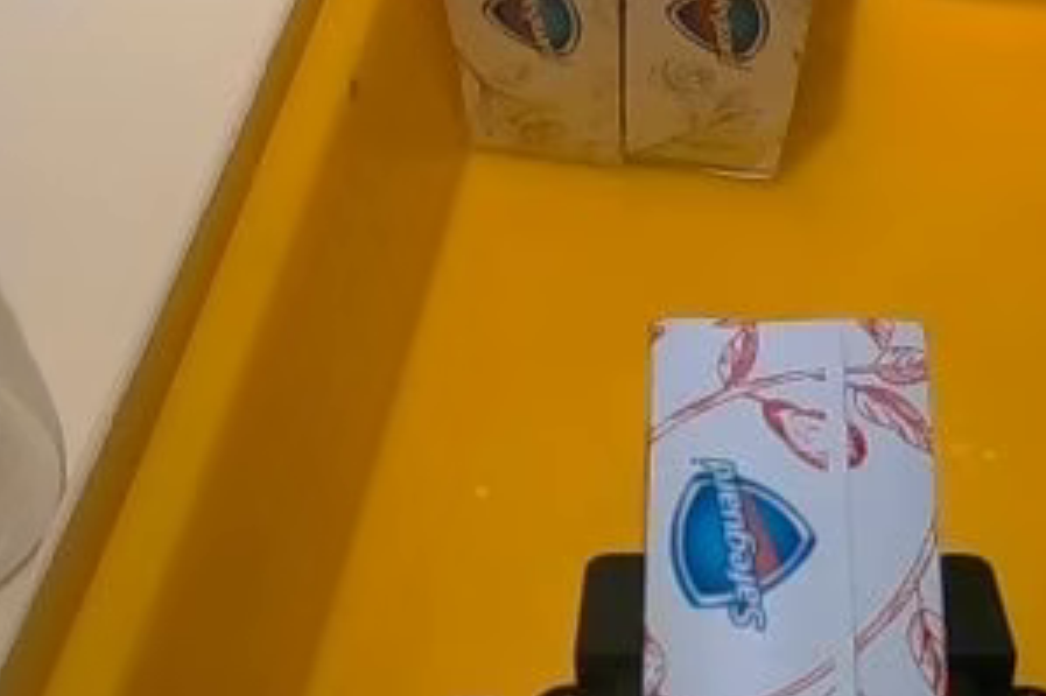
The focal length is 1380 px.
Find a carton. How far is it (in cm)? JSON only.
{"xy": [788, 487], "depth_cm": 15.7}
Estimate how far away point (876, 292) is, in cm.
29.4
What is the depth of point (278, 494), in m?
0.228
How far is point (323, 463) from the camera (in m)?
0.247
